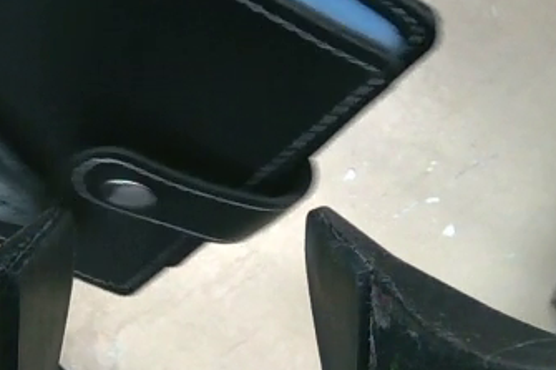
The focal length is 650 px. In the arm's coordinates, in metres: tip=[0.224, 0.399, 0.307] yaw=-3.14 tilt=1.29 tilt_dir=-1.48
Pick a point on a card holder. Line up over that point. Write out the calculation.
Card holder: at (166, 29)
Where the gripper would land: (188, 222)
Gap right in the picture: about 0.014 m, after correcting for the viewing angle (in raw pixels, the point is left of the landing spot)
Gap up in the picture: about 0.015 m
Picture right, in the arm's axes = (cos(yaw), sin(yaw)) = (cos(-3.14), sin(-3.14)) = (-1.000, -0.002)
Picture up, in the arm's axes = (-sin(yaw), cos(yaw)) = (0.002, -1.000)
Move = gap right * picture right + gap up * picture up = 0.014 * (-1.000, -0.002) + 0.015 * (0.002, -1.000) = (-0.014, -0.015) m
New position = tip + move = (0.224, 0.399) + (-0.014, -0.015) = (0.210, 0.384) m
Length of the move = sqrt((-0.014)^2 + (-0.015)^2) = 0.021 m
Lined up to begin with (within 0.02 m)? 0.021 >= 0.02, so no
